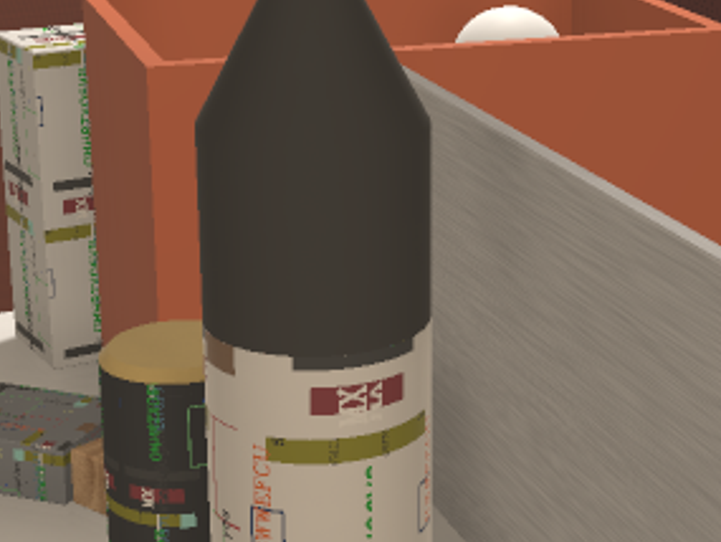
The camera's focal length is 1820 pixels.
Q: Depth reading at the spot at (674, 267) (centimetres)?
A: roughly 58 cm
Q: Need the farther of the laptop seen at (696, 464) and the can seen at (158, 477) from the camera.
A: the can
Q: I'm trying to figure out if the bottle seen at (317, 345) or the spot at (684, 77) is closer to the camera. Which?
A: the bottle seen at (317, 345)
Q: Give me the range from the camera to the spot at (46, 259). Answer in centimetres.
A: roughly 106 cm
